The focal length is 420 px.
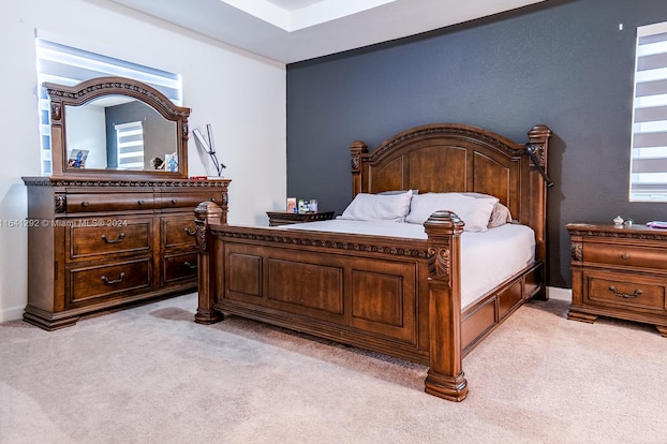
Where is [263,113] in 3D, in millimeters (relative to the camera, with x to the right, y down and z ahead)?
(-857, -1329, 5175)

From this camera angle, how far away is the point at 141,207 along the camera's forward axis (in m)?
3.44

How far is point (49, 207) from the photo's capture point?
9.69ft

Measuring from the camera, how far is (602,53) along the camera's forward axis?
3389mm

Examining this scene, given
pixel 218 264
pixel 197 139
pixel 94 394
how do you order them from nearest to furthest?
pixel 94 394, pixel 218 264, pixel 197 139

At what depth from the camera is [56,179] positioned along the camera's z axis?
9.45 feet

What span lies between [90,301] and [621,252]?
382 cm

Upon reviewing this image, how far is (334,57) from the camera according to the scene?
5.02 meters

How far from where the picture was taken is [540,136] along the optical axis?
3541 millimetres

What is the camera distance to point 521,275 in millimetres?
3054

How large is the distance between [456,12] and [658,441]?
3.52 meters

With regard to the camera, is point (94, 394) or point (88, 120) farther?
point (88, 120)

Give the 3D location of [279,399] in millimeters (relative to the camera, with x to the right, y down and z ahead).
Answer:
(-247, 809, 1925)

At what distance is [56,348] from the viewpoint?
258 centimetres

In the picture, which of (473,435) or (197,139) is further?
(197,139)

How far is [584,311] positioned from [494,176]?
1.37m

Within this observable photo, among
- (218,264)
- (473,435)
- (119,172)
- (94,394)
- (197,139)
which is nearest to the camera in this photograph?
(473,435)

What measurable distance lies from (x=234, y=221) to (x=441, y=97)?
2606mm

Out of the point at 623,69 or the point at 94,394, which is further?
the point at 623,69

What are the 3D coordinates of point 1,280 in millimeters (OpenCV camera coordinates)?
(-2418, 426, 3080)

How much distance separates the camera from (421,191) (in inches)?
166

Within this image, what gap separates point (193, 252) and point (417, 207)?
6.83 ft

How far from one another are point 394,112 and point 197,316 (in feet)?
9.58
